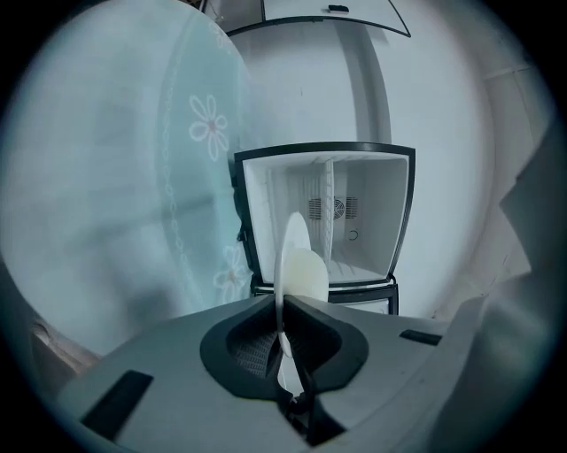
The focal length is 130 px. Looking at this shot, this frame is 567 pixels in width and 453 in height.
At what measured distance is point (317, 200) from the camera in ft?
1.642

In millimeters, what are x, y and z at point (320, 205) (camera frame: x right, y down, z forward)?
(142, -81, 507)

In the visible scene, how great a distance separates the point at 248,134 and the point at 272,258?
451 mm

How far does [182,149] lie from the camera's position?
0.532ft

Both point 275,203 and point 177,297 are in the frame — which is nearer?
point 177,297

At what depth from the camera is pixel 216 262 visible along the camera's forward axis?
0.829 feet

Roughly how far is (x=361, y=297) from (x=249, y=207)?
1.300 ft

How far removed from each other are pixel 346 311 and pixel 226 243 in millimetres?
280

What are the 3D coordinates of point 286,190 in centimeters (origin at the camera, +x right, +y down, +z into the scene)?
(1.1, -13.7, 49.9)

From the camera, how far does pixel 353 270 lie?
1.341 feet

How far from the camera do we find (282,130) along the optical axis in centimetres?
71.3

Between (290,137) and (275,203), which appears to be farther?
(290,137)

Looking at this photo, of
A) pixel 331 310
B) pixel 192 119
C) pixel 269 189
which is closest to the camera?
pixel 331 310

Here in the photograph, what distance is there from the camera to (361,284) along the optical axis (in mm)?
361

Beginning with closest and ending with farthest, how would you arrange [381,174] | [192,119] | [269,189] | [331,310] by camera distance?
[331,310], [192,119], [381,174], [269,189]

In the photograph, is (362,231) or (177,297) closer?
(177,297)

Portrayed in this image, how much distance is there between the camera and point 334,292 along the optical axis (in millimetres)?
348

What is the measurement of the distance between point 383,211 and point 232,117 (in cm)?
52.7

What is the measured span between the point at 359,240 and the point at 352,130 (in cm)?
67.5

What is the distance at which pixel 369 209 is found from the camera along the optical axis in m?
0.439

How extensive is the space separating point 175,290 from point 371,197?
57.2cm

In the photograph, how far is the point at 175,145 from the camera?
0.490 feet

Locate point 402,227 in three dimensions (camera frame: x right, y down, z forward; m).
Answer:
(0.324, 0.004, 0.296)
